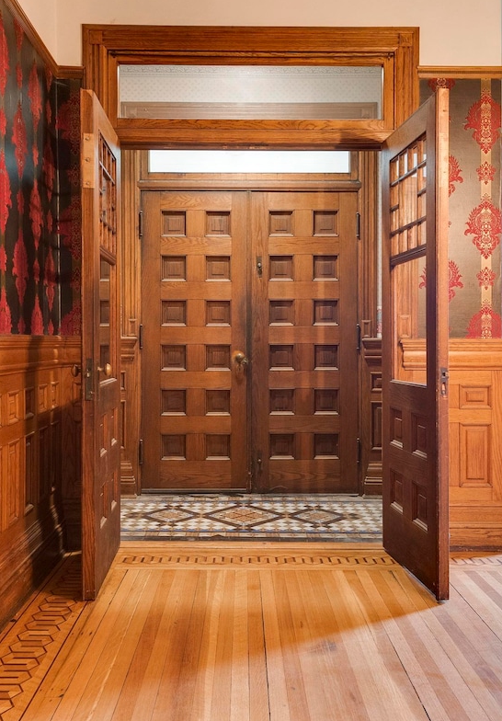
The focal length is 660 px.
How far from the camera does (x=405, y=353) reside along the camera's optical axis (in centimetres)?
351

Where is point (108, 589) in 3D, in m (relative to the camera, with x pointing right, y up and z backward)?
(-0.65, -1.04, -3.04)

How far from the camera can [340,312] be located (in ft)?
16.6

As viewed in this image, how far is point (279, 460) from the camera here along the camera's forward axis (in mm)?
5144

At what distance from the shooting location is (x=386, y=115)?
11.9 ft

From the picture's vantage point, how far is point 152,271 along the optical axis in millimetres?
5041

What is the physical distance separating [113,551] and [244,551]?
0.70 m

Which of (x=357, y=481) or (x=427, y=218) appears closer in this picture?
(x=427, y=218)

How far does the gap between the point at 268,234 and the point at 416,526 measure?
8.71 ft

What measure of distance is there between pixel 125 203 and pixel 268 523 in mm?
2546

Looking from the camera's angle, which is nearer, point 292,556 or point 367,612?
point 367,612

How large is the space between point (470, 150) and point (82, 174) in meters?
2.21

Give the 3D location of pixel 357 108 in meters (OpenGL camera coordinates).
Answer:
(0.60, 1.42, -3.68)

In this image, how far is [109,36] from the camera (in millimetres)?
3558

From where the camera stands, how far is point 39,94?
11.0 ft

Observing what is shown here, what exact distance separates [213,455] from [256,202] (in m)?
1.98

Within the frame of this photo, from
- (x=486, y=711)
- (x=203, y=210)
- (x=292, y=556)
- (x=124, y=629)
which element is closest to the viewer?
(x=486, y=711)

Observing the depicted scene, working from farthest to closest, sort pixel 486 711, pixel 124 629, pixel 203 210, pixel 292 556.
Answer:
pixel 203 210, pixel 292 556, pixel 124 629, pixel 486 711

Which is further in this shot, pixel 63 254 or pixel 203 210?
pixel 203 210

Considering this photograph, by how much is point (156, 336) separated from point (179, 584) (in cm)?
235

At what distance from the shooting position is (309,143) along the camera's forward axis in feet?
11.7

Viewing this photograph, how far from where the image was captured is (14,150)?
294 centimetres

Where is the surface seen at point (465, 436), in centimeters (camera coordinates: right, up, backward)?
(119, -42, -369)
